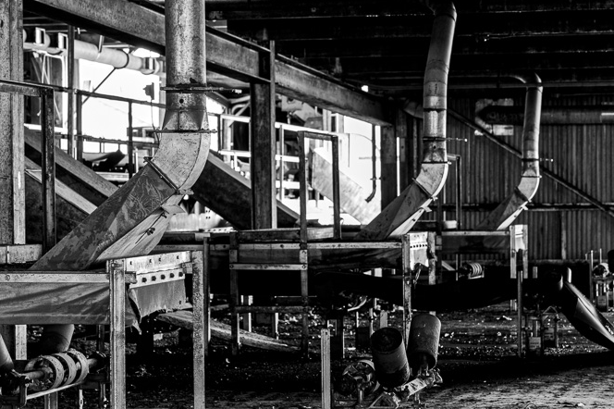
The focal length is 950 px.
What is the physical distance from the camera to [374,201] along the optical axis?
21.5 metres

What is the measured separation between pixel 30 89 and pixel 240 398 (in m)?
3.90

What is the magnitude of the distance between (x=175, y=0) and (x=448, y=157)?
282 inches

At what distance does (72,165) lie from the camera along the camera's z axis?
10931 mm

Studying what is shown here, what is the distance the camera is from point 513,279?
1116 cm

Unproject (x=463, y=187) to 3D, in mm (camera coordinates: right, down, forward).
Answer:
(3610, -394, 21895)

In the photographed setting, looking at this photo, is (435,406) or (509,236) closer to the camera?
(435,406)

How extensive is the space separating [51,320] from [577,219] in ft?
58.0

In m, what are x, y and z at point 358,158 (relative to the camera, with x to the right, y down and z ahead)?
(1.53, -1.36, 28.33)

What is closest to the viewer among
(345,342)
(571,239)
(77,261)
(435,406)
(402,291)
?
(77,261)

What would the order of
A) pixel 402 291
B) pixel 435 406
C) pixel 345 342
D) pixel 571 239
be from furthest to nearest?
pixel 571 239
pixel 345 342
pixel 402 291
pixel 435 406

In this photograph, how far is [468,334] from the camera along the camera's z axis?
1366 cm

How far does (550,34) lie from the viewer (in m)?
13.5

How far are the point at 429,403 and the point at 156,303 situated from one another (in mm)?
3198

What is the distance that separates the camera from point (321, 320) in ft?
49.5

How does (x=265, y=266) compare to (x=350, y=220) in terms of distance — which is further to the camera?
(x=350, y=220)

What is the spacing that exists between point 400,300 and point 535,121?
776 cm

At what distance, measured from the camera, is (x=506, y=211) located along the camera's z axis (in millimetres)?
16418

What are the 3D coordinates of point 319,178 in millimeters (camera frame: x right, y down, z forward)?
(240, -505, 18245)

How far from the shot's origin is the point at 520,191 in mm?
16813

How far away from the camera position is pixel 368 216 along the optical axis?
19211 millimetres

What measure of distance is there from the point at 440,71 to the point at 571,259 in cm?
1068

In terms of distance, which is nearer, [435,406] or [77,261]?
[77,261]
